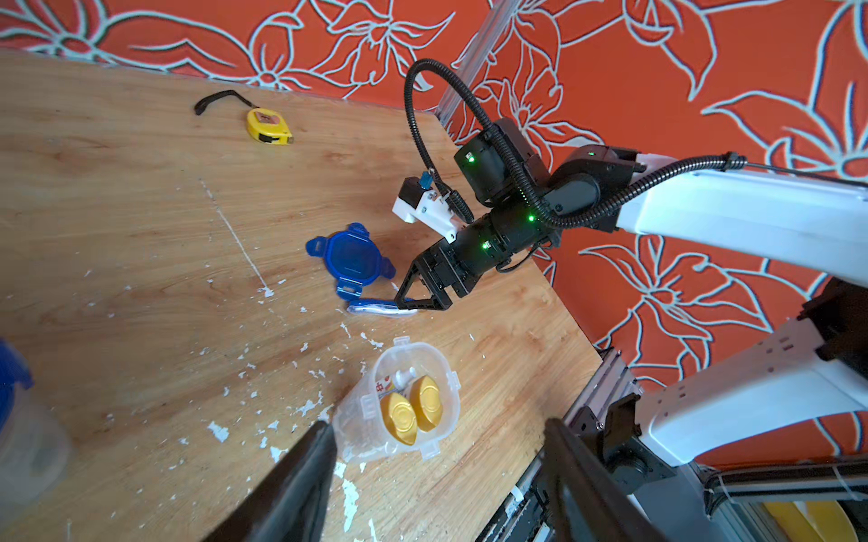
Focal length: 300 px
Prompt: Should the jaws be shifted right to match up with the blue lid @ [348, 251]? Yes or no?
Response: No

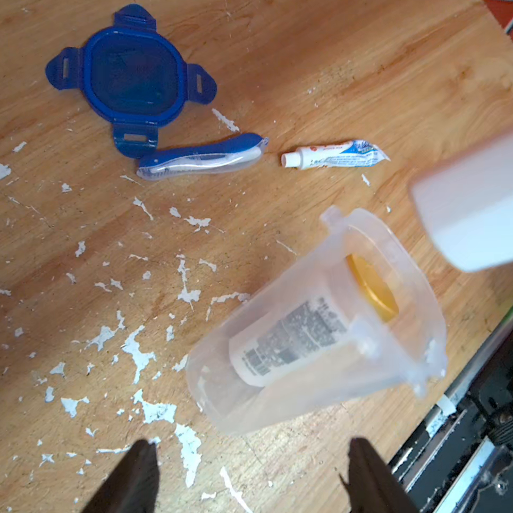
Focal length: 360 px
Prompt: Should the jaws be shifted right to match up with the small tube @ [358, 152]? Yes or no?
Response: Yes

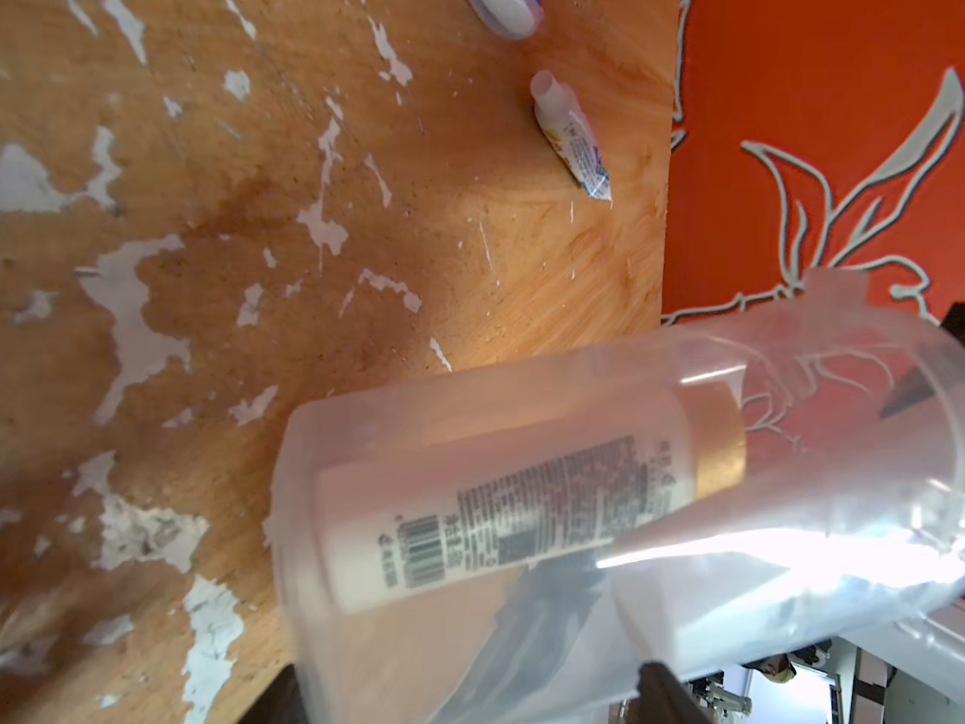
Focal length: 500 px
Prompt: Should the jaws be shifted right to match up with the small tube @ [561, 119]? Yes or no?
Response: Yes

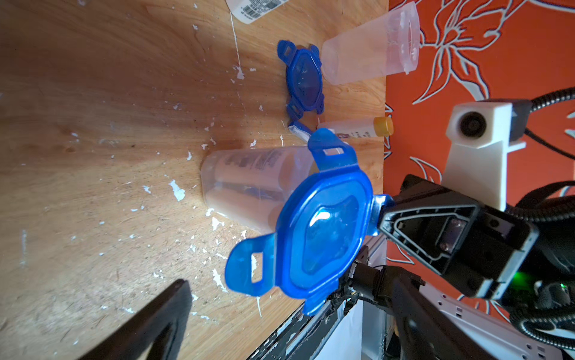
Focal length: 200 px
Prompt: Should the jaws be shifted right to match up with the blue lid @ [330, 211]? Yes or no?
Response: Yes

